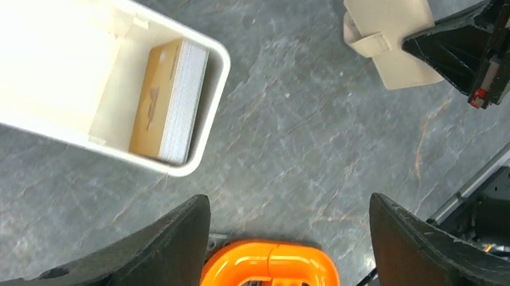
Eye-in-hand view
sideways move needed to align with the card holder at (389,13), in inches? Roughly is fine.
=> 4in right
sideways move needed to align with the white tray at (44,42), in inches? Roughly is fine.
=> 7in left
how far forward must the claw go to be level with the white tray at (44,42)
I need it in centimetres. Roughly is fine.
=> 14cm
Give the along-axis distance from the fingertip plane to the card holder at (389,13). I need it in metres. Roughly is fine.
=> 0.22m
